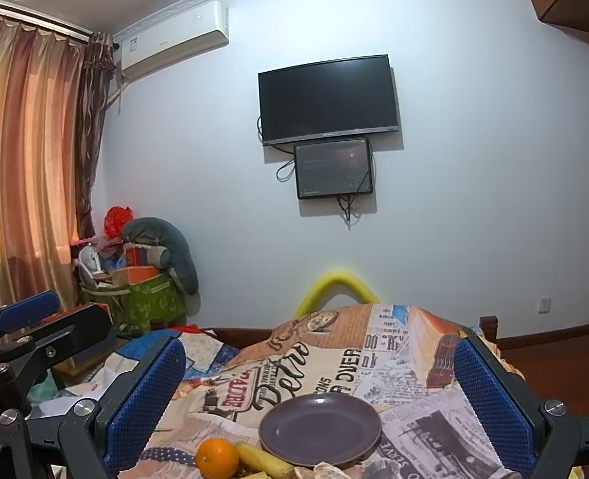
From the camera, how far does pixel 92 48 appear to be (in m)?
1.728

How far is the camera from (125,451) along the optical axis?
6.5 centimetres

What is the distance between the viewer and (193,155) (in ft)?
6.209

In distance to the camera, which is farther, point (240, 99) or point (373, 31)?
point (240, 99)

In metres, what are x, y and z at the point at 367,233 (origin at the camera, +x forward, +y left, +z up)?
(1.675, -0.388, 0.034)

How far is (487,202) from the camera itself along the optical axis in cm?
148.0

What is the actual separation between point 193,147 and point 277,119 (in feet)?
1.954

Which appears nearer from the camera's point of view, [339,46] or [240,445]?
[240,445]

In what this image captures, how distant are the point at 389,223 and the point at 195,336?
111.1 centimetres

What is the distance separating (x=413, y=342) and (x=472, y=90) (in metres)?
1.440

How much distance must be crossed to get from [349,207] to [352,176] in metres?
0.177

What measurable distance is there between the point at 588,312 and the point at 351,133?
74.69 inches

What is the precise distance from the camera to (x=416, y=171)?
1.565 m

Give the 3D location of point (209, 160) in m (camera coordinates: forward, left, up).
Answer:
(1.867, 0.521, 0.485)

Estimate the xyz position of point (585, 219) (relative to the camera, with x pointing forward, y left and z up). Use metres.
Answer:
(1.305, -1.724, 0.140)

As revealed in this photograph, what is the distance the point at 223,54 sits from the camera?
176.5 cm

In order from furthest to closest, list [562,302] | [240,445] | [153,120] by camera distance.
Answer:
[153,120], [562,302], [240,445]

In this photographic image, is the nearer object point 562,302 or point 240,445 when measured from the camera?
point 240,445

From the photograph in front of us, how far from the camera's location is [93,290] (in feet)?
5.498

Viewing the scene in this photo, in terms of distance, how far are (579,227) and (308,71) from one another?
1835 mm

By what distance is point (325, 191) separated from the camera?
1.629m

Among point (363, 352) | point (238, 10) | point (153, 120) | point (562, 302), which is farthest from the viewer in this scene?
point (153, 120)

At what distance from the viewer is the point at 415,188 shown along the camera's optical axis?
1.577 meters
